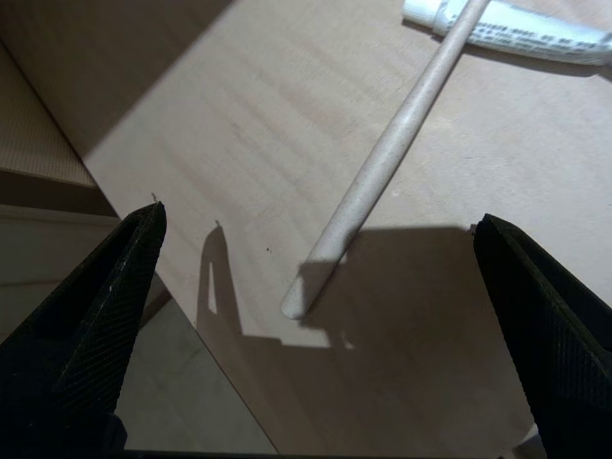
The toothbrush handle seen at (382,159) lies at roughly 14 centimeters from the camera.
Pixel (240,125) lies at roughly 16 centimeters from the camera.
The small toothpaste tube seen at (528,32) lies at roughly 13 centimeters from the camera.
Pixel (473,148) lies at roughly 14 centimeters from the camera.
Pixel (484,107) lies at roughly 14 centimeters from the camera.
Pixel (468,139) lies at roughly 14 centimeters from the camera.
